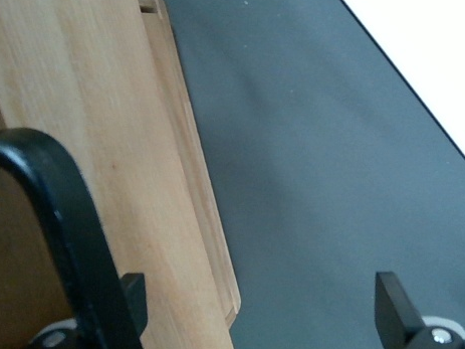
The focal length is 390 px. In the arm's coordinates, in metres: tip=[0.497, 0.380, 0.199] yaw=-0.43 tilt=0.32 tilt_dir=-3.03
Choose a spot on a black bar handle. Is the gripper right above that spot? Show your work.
Black bar handle: pixel (66, 206)
Going straight down, the gripper lands at: (337, 137)
Gap right in the picture ≈ -0.026 m
Gap up in the picture ≈ 0.055 m (measured parallel to the ground, though from here the point appears below the landing spot)
Picture right, in the arm's axes = (cos(yaw), sin(yaw)) = (cos(-0.43), sin(-0.43)) = (0.909, -0.417)
Picture up, in the arm's axes = (-sin(yaw), cos(yaw)) = (0.417, 0.909)
Move = gap right * picture right + gap up * picture up = -0.026 * (0.909, -0.417) + 0.055 * (0.417, 0.909) = (-0.001, 0.061) m
New position = tip + move = (0.497, 0.380) + (-0.001, 0.061) = (0.496, 0.441) m
Distance to move = sqrt((-0.001)^2 + 0.061^2) = 0.061 m
Lined up (within 0.02 m)? 0.061 >= 0.02, so no
